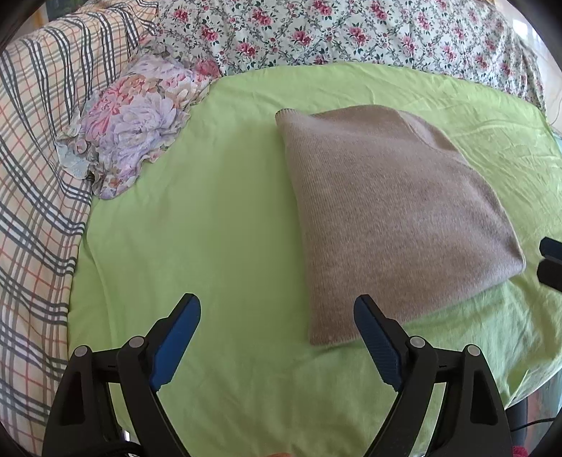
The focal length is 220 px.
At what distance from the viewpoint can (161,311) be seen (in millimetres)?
194

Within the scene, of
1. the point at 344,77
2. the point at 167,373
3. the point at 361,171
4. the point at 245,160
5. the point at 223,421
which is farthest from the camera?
the point at 344,77

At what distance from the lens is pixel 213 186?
1.017 ft

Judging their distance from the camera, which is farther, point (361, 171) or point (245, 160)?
point (245, 160)

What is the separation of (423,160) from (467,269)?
0.409 ft

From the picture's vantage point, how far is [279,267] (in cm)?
21.0

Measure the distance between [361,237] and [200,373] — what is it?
0.180 metres

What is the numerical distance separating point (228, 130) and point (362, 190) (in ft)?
0.976

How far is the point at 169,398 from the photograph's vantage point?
0.448 ft

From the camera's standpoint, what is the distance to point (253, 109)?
0.400m

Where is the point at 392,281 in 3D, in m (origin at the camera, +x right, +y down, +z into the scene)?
(0.083, 0.039, 0.146)

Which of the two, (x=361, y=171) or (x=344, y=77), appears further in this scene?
(x=344, y=77)

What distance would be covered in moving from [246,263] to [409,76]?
0.579m

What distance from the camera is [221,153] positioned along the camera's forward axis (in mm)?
348

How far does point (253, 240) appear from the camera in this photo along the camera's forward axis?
0.237 m

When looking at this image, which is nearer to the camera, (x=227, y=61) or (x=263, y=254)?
(x=263, y=254)

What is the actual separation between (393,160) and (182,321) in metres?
0.228

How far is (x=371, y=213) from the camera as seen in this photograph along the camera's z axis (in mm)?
173

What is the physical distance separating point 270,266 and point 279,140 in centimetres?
21.4

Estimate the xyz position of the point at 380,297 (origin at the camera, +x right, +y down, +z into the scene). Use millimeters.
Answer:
(72, 49, 142)

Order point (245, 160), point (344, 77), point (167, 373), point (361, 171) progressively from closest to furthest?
1. point (167, 373)
2. point (361, 171)
3. point (245, 160)
4. point (344, 77)

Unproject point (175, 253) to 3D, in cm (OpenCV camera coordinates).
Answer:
(-12.7, 3.0, 24.4)

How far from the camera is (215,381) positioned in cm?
14.6
